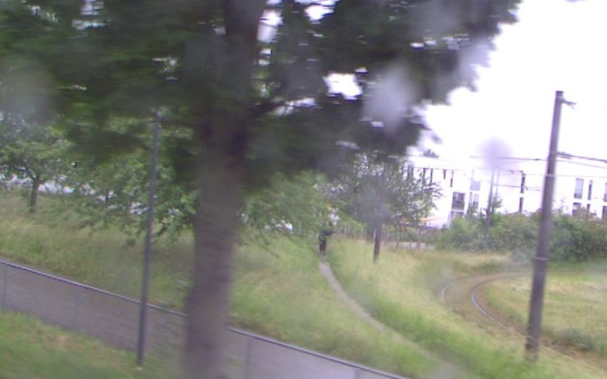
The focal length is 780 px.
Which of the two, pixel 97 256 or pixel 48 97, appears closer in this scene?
pixel 48 97

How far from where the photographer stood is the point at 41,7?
5866mm

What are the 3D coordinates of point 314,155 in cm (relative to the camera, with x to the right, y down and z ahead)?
(9, -25, 607)

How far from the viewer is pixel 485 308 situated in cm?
3272

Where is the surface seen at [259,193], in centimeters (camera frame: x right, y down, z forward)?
(-39, 4, 744)

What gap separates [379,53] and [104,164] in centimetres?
276

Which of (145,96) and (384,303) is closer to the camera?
(145,96)

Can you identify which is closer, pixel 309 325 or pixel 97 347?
pixel 97 347

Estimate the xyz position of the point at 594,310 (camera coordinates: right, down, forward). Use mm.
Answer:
(12845, 5098, 32734)

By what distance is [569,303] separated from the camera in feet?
114

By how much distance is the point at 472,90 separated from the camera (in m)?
6.99

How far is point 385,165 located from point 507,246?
50.9 meters

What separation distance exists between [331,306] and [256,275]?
311 centimetres

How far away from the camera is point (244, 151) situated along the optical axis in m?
6.73

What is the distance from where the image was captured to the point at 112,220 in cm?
2103

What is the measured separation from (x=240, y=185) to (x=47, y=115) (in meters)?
1.63

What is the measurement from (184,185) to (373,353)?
9.84 metres

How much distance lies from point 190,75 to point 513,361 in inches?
535

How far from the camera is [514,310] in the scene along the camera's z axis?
99.9ft

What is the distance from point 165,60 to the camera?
5324 mm

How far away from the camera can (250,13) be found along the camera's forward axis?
5.96 m

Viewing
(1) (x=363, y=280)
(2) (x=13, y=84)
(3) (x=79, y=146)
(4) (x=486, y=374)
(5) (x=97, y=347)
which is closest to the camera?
(2) (x=13, y=84)

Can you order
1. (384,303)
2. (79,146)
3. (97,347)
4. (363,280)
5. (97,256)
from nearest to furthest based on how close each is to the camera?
(79,146) < (97,347) < (97,256) < (384,303) < (363,280)
